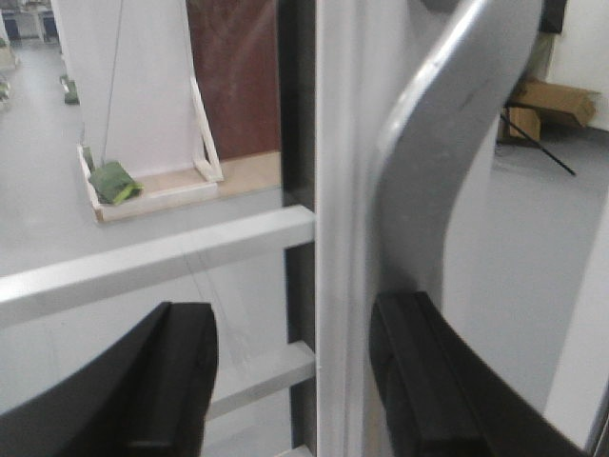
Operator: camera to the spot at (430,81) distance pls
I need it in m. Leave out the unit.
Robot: 0.124
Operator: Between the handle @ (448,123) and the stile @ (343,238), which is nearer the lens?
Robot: handle
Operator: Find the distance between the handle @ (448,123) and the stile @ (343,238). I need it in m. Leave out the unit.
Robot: 0.132
